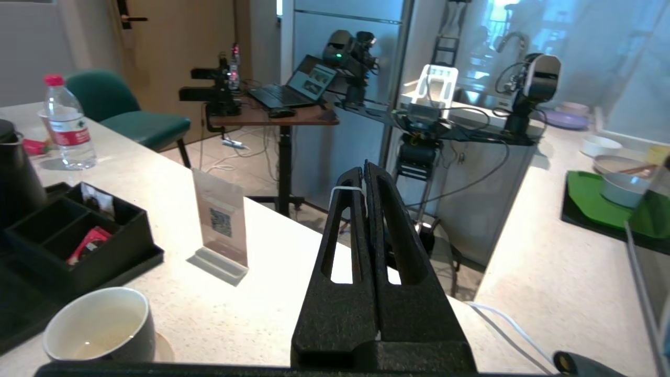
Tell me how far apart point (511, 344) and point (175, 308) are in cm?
46.9

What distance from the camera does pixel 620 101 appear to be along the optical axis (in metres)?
1.26

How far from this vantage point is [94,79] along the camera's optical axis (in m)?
1.70

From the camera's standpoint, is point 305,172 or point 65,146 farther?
point 305,172

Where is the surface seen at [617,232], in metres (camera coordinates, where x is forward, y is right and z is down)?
(0.722, 0.603, 0.091)

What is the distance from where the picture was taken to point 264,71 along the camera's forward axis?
11.565 ft

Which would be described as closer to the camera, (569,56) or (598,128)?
(598,128)

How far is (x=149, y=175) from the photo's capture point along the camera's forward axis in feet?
2.60

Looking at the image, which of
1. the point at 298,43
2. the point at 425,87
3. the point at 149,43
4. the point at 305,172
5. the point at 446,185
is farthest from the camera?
the point at 149,43

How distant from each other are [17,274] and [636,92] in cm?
179.8

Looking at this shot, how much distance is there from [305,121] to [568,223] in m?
0.94

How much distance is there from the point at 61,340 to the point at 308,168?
1.75 m

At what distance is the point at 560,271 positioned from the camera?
60.6cm

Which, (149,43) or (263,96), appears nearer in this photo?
(263,96)

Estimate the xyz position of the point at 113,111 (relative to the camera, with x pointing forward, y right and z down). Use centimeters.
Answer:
(178.1, -118.0, -41.2)

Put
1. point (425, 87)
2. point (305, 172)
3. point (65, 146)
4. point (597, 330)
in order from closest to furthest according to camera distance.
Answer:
point (597, 330), point (65, 146), point (425, 87), point (305, 172)

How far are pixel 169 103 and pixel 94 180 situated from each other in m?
2.27

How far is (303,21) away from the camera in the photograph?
1763 mm

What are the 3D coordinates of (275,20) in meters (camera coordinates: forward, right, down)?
(3.419, -0.618, -1.714)

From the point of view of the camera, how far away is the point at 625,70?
1.34 meters

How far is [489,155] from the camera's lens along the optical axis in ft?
4.53

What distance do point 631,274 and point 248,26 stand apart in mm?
3322

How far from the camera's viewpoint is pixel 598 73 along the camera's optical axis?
1.60 meters
